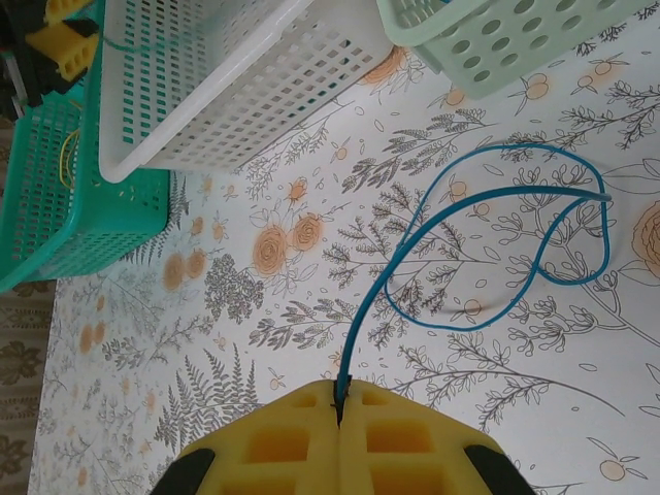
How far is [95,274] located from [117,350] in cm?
13.7

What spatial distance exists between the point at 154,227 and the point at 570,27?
397 mm

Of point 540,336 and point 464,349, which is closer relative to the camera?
point 540,336

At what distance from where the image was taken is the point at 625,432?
167 mm

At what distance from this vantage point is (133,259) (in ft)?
1.584

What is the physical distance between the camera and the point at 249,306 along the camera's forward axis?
0.333 meters

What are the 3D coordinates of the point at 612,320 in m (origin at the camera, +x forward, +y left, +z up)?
(0.177, -0.124, -0.033)

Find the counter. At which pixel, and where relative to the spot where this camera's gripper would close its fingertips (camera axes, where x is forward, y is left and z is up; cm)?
(155, 341), offset (32.3, 18.6, -6.3)

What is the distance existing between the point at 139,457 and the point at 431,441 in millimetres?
427

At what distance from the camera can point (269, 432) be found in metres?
0.072

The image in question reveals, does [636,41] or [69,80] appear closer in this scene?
[636,41]

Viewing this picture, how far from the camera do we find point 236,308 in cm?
34.3

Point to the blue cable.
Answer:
[411, 244]

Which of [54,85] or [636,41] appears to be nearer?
[636,41]

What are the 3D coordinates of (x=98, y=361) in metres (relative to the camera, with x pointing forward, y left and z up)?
(0.493, 0.290, -0.141)

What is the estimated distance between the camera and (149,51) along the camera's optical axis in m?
0.382

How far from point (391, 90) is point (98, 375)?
0.469 meters

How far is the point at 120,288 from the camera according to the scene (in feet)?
1.617

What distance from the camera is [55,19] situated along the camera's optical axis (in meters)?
0.267
